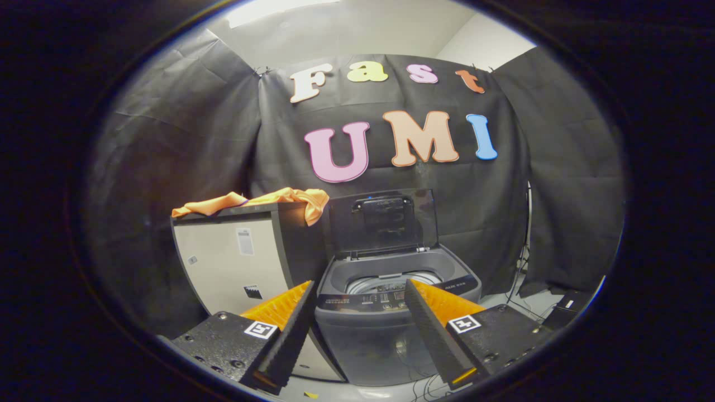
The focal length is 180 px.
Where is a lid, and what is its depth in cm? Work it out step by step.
Pixel: (383, 221)
Edges: (330, 228), (435, 216)
Size in pixels = √((435 − 330)² + (228 − 216)²) = 106 px
Physical size ≈ 36.0 cm
Distance = focal length × physical size / size in pixels = 180 × 36.0 / 106 = 61.1 cm
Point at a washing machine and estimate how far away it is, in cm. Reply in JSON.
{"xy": [388, 250], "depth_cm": 59.7}
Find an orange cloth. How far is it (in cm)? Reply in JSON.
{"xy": [314, 196], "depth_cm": 48.2}
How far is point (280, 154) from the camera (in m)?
0.860
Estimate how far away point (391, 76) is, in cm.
81.1
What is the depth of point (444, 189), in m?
0.861
